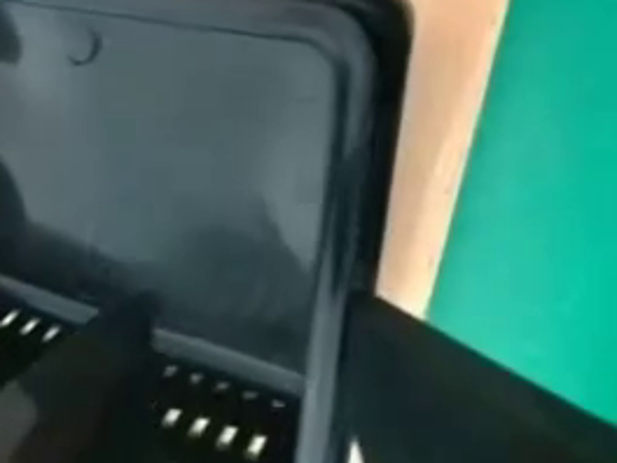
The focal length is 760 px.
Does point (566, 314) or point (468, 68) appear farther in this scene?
point (566, 314)

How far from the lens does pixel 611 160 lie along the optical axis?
0.313 m

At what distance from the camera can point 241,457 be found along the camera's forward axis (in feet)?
0.568

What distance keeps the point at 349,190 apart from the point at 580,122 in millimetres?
224

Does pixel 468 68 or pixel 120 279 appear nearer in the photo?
pixel 468 68

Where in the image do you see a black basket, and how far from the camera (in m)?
(10, 174), 0.203 m

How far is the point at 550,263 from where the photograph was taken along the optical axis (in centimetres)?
33.7

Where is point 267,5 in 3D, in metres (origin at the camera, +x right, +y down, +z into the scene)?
(-0.006, -0.032, 0.108)

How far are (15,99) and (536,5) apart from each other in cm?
19.7

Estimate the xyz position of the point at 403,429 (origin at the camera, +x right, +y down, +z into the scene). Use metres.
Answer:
(0.010, 0.022, 0.087)

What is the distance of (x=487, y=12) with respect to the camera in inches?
6.43

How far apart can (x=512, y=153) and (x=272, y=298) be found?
0.537 ft

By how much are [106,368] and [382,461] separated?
36mm

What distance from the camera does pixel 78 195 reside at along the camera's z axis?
20.0 centimetres

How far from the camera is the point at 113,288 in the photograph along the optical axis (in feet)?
0.693

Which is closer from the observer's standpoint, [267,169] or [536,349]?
[267,169]

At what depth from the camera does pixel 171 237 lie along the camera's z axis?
19.7cm

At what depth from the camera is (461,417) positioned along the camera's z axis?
0.073 meters
